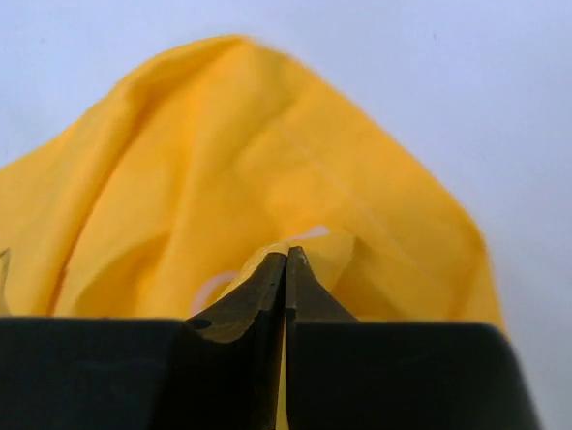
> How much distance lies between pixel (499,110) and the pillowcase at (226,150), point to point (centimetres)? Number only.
15.7
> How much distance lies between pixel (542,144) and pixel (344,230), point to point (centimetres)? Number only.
12.0
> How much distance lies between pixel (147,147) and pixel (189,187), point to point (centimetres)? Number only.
4.2
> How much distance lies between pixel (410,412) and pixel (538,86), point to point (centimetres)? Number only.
23.5
